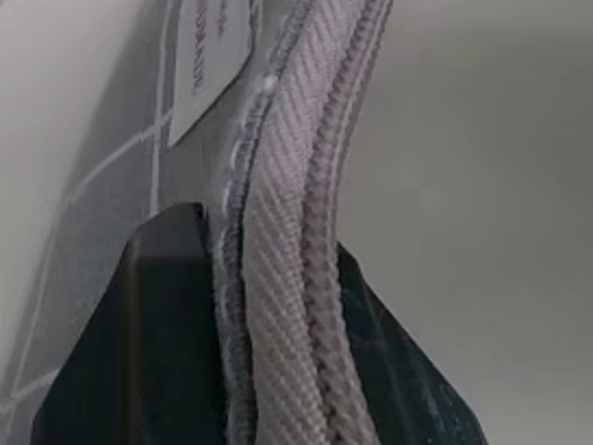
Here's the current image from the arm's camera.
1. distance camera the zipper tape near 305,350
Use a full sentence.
Measured from the camera, the zipper tape near 305,350 is 6.7 centimeters away.
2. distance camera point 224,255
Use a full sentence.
Measured from the camera, point 224,255 is 7.1 centimeters away.
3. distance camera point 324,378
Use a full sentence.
Measured from the camera, point 324,378 is 6.6 centimeters away.
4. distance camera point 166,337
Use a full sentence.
Measured from the camera, point 166,337 is 6.7 centimeters away.
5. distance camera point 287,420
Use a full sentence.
Measured from the camera, point 287,420 is 6.4 centimeters away.
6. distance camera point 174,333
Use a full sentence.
Measured from the camera, point 174,333 is 6.8 centimeters away.
